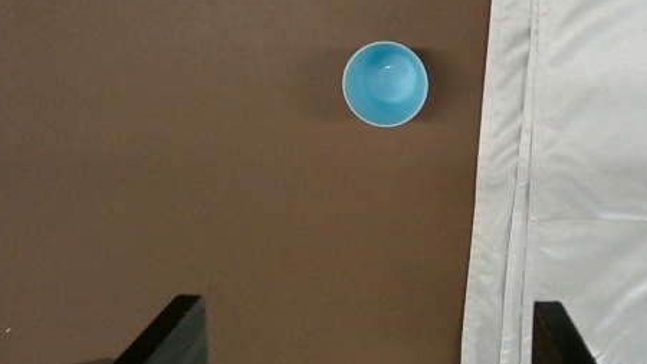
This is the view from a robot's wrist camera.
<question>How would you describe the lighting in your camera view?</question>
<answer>Somewhat dim and soft</answer>
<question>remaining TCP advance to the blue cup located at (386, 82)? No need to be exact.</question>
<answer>~42 centimeters.</answer>
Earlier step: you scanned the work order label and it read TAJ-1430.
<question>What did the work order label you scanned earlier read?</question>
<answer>The work order label read TAJ-1430.</answer>
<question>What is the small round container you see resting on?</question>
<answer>It is resting on the brown surface.</answer>
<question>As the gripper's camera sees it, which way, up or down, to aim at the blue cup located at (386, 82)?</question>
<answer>Up.</answer>
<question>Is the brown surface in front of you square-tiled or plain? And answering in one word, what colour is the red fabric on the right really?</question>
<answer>White</answer>
